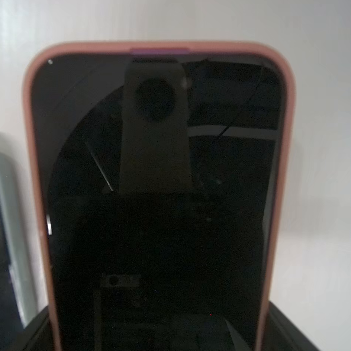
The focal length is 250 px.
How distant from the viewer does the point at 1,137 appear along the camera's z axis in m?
0.12

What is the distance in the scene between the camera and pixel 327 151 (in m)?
0.14

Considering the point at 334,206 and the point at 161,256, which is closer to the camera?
the point at 161,256

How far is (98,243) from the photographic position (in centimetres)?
7.8

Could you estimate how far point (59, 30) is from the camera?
0.11 m

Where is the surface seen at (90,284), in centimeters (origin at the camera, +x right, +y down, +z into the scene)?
(-2.8, 3.3, 8.0)

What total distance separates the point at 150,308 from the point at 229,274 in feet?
0.09

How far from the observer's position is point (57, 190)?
0.07 meters

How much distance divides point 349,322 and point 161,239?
140 millimetres

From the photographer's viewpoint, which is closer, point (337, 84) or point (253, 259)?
point (253, 259)

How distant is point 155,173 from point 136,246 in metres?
0.02

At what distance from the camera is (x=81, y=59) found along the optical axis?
2.70 inches

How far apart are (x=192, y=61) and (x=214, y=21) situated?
2.50 inches

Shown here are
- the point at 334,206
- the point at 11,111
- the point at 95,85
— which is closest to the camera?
the point at 95,85

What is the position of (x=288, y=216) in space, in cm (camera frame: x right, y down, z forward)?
(6.0, 2.0, 14.0)

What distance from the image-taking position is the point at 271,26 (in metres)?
0.12

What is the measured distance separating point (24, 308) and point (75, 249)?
3.24 inches

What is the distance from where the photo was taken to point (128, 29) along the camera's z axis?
4.56 inches

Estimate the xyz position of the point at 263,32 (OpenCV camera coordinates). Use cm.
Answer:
(4.2, -6.4, 12.4)

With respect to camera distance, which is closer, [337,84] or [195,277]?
[195,277]

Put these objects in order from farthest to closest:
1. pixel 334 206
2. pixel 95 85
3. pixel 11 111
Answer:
pixel 334 206
pixel 11 111
pixel 95 85

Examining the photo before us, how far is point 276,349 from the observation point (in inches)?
3.20

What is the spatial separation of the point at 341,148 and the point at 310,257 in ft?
0.19
